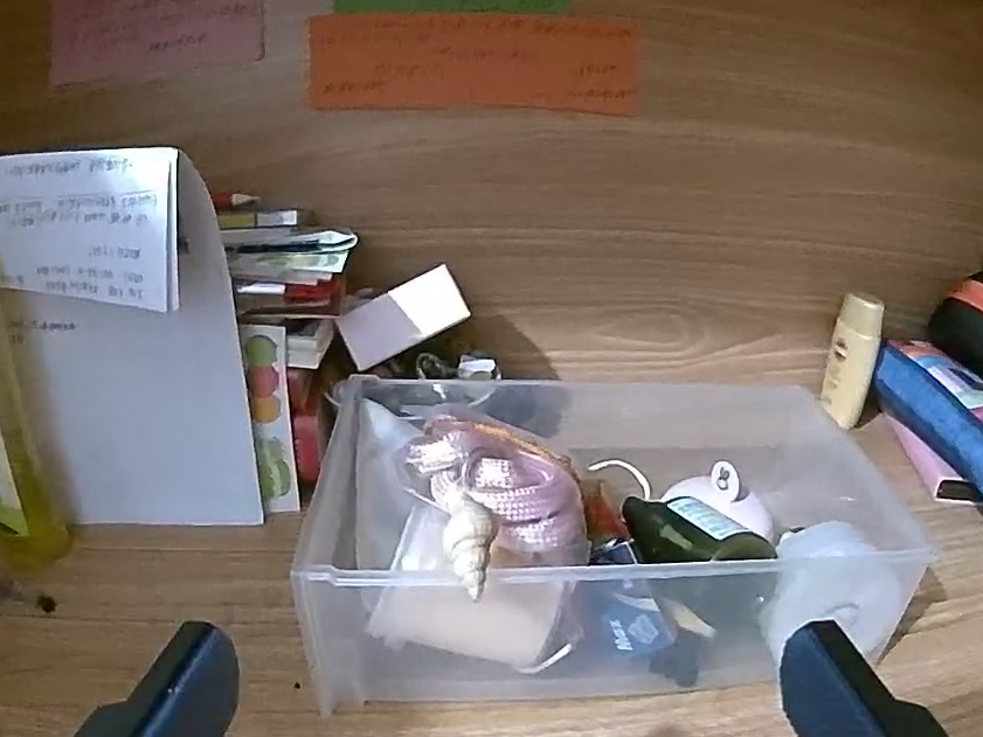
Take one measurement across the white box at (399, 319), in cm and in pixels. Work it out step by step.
Actual span ≈ 7.1 cm
Endpoints: (345, 346), (458, 290)
Apparent span = √((458 − 345)² + (346 − 290)²) = 126 px
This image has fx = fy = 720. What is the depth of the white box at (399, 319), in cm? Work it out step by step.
Distance from the camera = focal length × actual span / apparent span = 720 × 7.1 / 126 = 40.6 cm
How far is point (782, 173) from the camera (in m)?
0.450
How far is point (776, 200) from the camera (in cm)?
45.9
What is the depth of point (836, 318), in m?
0.506
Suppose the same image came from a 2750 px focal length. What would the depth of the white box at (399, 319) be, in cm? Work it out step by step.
Distance from the camera = focal length × actual span / apparent span = 2750 × 7.1 / 126 = 155.0 cm
